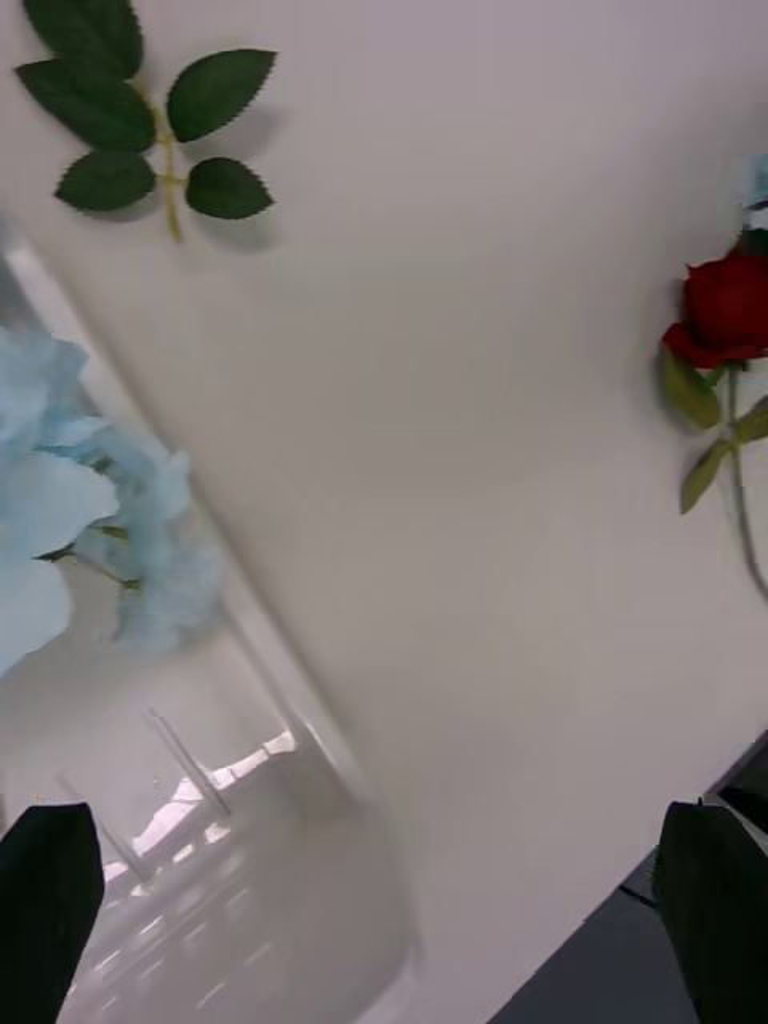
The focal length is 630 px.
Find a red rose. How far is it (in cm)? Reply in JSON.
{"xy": [728, 308], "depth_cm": 39.9}
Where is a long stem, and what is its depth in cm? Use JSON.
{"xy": [740, 496], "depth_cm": 48.9}
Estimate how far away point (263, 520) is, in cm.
34.0
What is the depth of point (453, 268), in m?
0.376
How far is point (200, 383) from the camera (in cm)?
32.3
